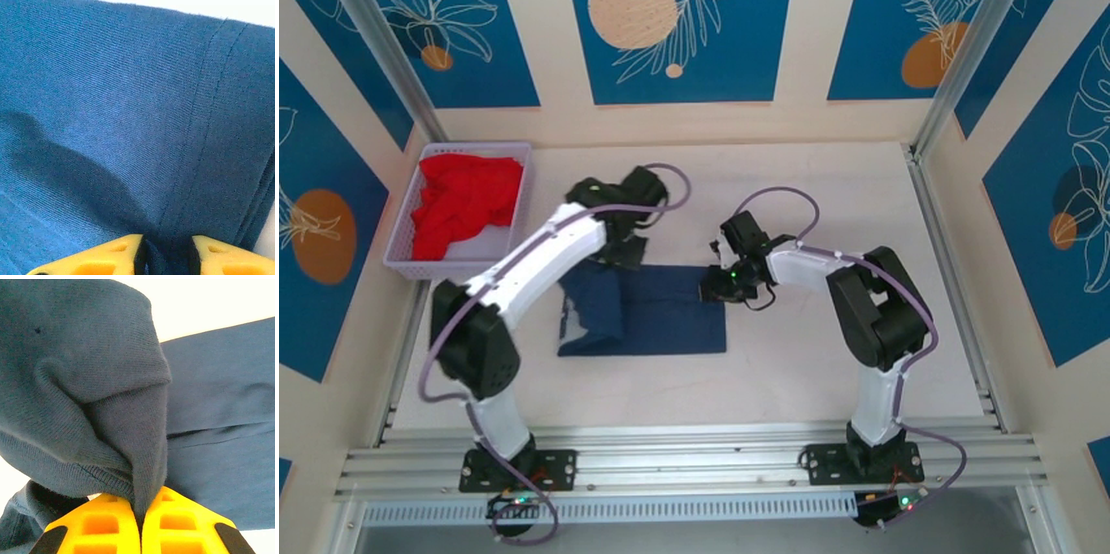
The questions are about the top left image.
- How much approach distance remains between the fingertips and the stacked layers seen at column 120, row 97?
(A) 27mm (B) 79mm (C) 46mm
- A
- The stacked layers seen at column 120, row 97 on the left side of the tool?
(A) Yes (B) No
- A
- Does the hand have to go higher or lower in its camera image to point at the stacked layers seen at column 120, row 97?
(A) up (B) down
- A
